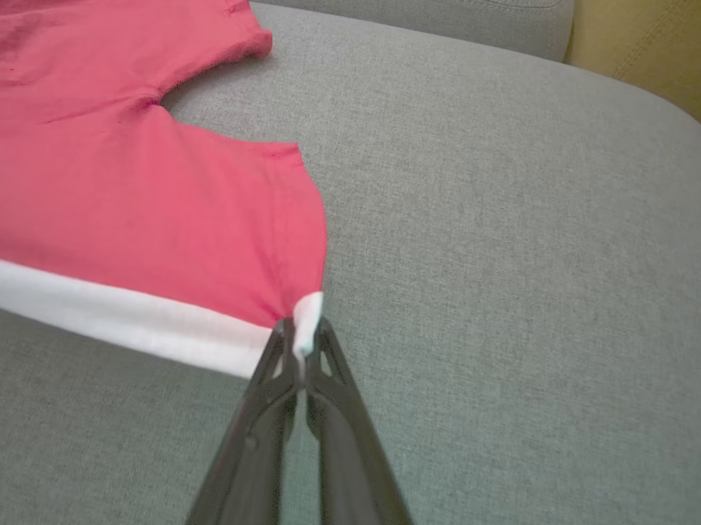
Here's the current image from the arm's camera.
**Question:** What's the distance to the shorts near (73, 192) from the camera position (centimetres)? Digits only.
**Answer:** 17.7

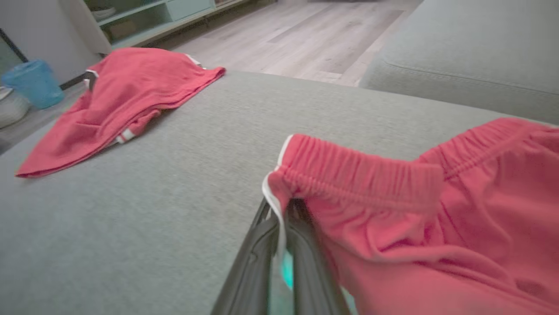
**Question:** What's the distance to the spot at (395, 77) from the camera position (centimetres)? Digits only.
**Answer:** 38.8

